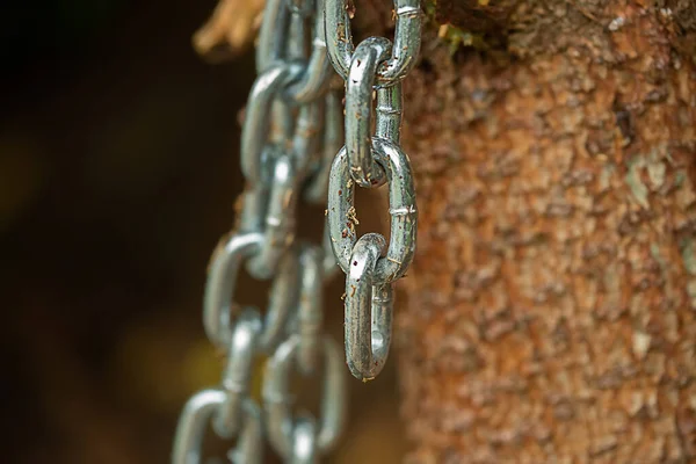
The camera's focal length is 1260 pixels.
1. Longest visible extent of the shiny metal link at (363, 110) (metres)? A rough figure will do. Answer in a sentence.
I'd put the shiny metal link at (363, 110) at 0.04 metres.
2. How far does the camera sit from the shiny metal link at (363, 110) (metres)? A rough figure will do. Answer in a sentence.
The camera is 0.33 metres from the shiny metal link at (363, 110).
